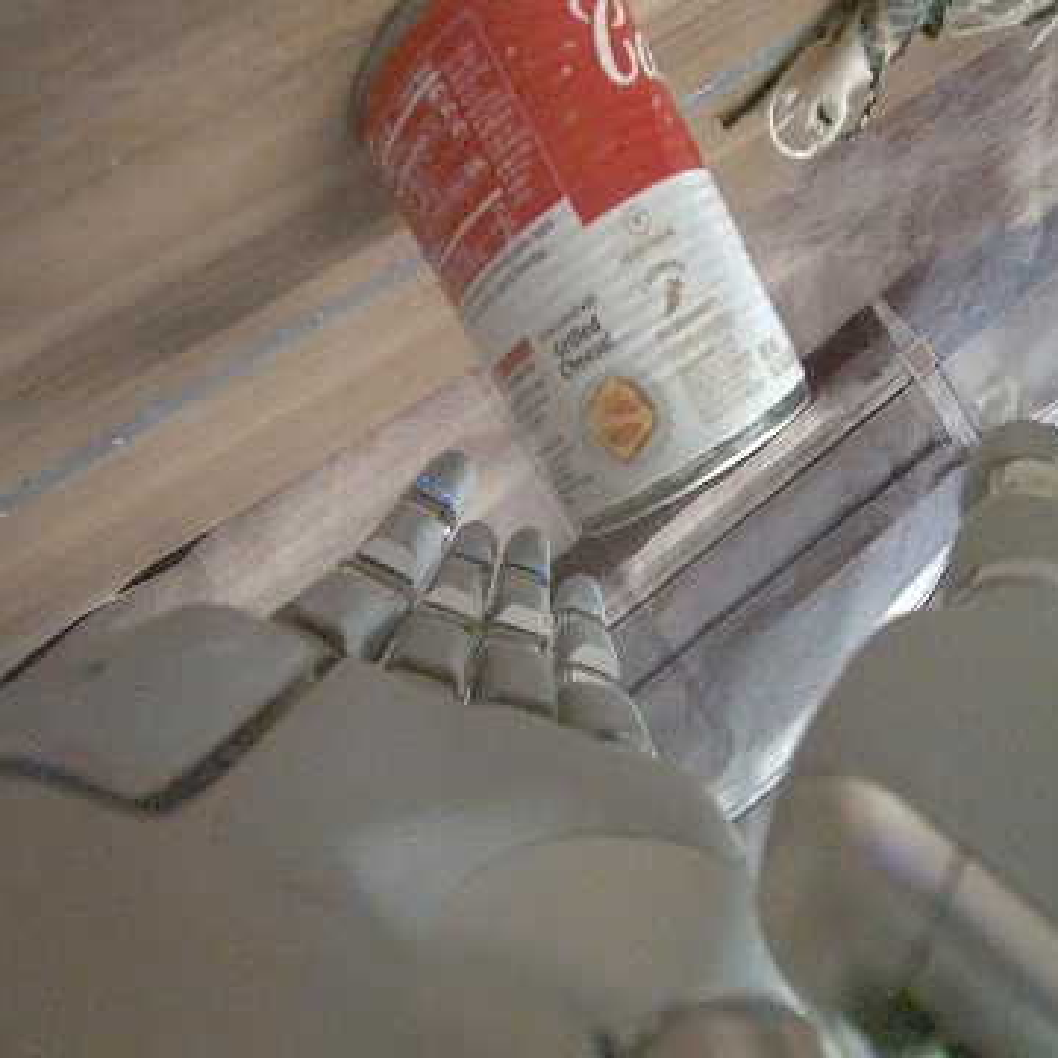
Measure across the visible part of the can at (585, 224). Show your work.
True span ≈ 5.8 cm
Edge pixels: (451, 297), (702, 162)
Apparent span = √((702 - 451)² + (297 - 162)²) = 285 px
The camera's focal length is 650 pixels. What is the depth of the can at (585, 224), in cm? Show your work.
Depth = focal length × true span / apparent span = 650 × 5.8 / 285 = 13.2 cm
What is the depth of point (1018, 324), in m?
0.561
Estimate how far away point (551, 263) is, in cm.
12.8
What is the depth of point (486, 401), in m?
0.504
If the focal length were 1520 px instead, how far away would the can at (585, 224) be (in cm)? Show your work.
Depth = focal length × true span / apparent span = 1520 × 5.8 / 285 = 30.9 cm
